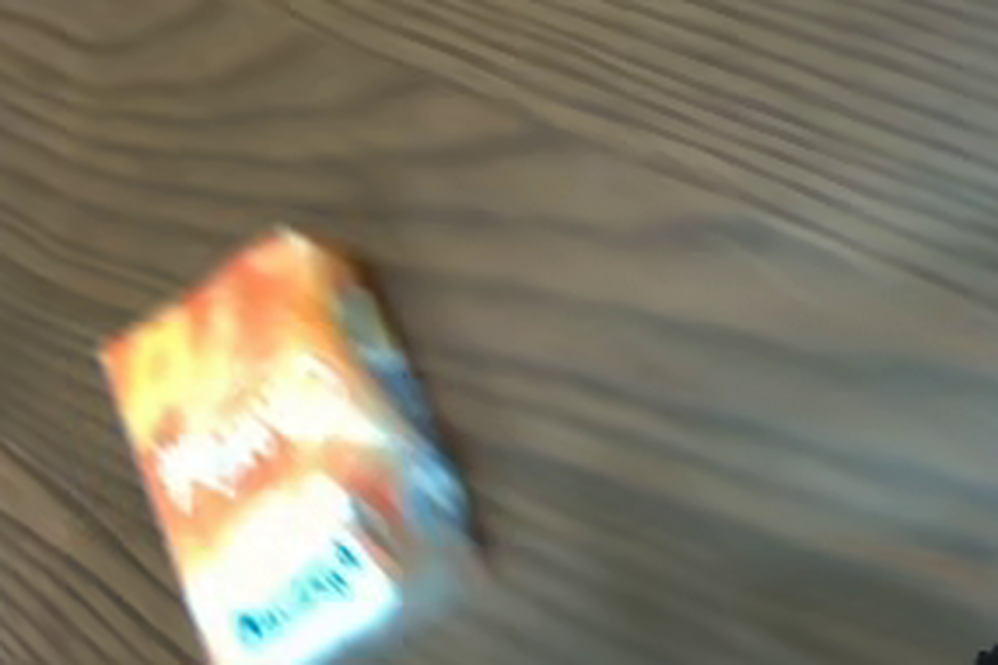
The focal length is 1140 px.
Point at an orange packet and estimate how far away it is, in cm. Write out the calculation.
Location: (309, 502)
Endpoints: (205, 282), (367, 643)
Span in the image = √((367 - 205)² + (643 - 282)²) = 396 px
Actual span ≈ 7.6 cm
Distance from the camera = focal length · actual span / span in the image = 1140 · 7.6 / 396 = 21.9 cm
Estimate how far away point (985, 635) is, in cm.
18.4
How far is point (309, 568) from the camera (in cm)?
20.1
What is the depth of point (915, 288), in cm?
19.7
